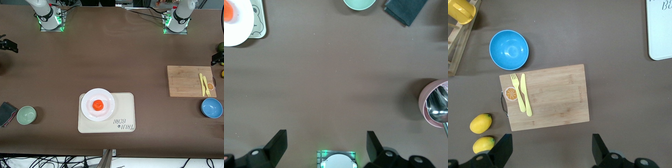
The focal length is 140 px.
depth from camera for the plate seen at [239, 29]
Measure in centimeters. Leave out the unit. 49.8
Say how far the point at [248, 161] is from the point at [369, 121]. Measure in centimeters. Leave out the unit. 58.2
Estimate the camera's range to the point at [228, 67]. Measure in centimeters. Leave out the unit. 55.2
Camera-to-point at [248, 161] range in centimeters? Leave out the unit. 9.6
What's the depth of the point at [303, 73] in this frame in centimeters? Leave out the unit. 55.8
Checking: how far is the point at [441, 136] from my camera right now in centimeters? Leave out the unit. 64.6
